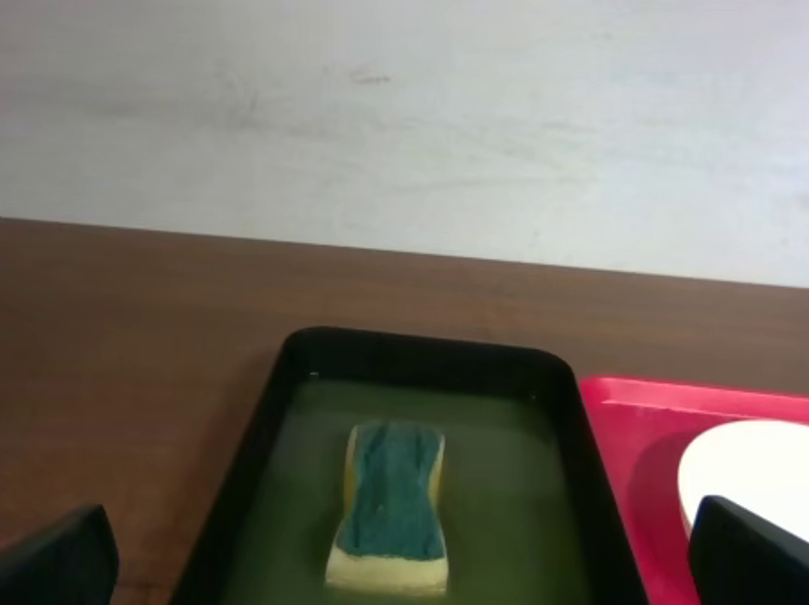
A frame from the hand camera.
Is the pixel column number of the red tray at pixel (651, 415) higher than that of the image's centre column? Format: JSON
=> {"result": "yes"}
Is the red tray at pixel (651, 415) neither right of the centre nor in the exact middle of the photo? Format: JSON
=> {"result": "no"}
